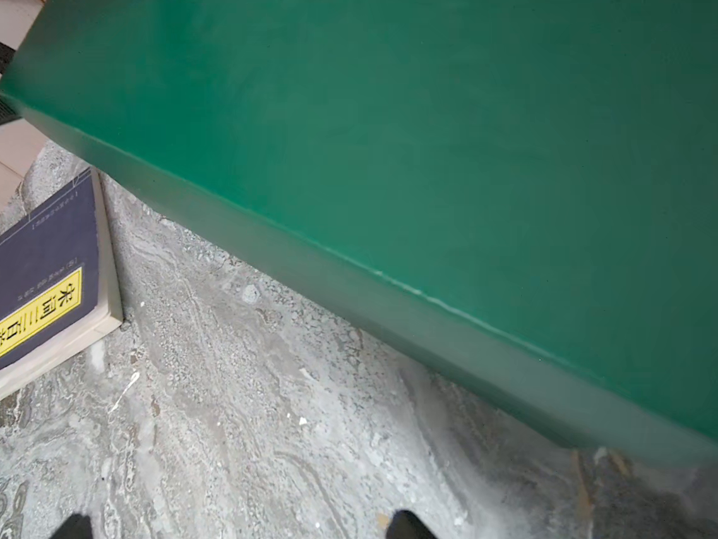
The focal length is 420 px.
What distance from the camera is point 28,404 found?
0.240 meters

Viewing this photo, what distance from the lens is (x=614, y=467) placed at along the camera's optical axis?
177mm

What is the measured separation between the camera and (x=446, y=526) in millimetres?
177

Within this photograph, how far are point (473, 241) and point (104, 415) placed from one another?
0.237 meters

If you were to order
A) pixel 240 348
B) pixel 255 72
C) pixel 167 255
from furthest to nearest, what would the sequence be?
pixel 167 255, pixel 240 348, pixel 255 72

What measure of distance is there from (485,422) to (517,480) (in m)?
0.021

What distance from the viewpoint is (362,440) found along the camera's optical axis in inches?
7.64

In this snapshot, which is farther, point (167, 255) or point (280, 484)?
point (167, 255)

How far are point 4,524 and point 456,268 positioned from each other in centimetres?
31.0

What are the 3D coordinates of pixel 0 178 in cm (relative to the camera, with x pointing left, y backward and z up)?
(35.4, -35.1, 8.7)

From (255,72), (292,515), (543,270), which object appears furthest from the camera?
(292,515)

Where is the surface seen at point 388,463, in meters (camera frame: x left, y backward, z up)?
(-0.011, -0.189, -0.079)

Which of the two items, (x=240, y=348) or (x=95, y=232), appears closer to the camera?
(x=240, y=348)

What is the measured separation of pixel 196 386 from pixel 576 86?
201 mm

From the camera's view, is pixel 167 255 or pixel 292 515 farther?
pixel 167 255

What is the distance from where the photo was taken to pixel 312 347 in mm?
214

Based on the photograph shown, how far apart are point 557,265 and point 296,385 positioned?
14.9 cm

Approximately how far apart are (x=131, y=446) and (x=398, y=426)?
0.488 ft

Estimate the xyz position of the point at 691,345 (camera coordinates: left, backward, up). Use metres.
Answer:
(-0.048, -0.080, -0.011)

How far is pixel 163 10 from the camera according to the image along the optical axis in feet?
0.441

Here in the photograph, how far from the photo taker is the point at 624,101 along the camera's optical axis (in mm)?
91

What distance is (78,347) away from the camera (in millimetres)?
239

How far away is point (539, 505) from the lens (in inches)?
6.92
